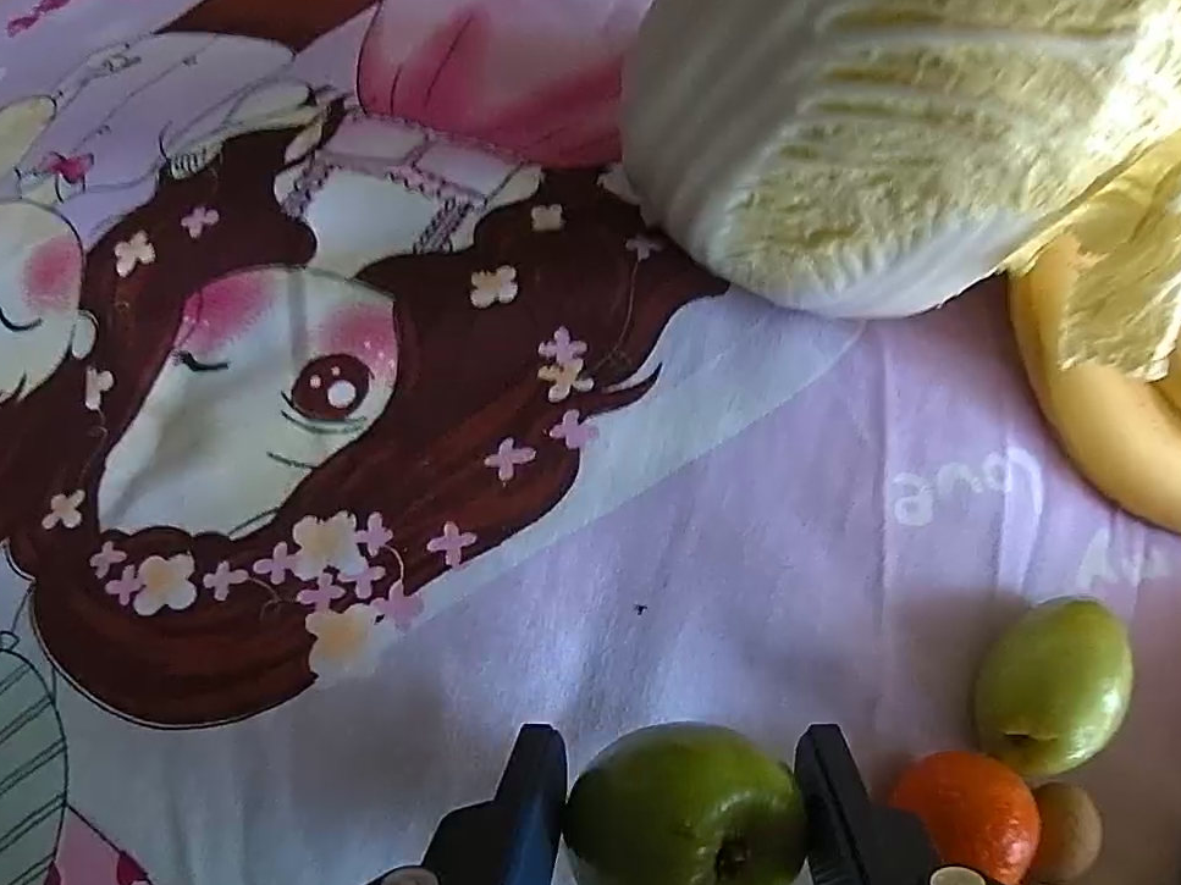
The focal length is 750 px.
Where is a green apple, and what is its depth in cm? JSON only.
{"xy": [686, 825], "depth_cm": 9.8}
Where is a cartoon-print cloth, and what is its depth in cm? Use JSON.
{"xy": [225, 407], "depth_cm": 15.8}
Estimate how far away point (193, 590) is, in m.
0.14
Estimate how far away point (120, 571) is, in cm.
14.0
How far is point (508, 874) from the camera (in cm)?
8.2
